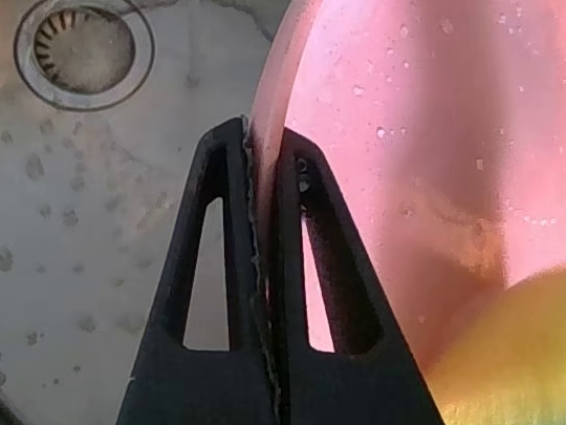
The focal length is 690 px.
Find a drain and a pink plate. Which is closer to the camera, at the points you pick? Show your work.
Drain: at (82, 37), depth ≈ 60.2 cm
Pink plate: at (482, 70), depth ≈ 19.7 cm
Compare the depths: 19.7 < 60.2
Closer to the camera: pink plate
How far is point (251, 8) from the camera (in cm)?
62.2
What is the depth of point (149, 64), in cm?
59.7
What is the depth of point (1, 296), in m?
0.510
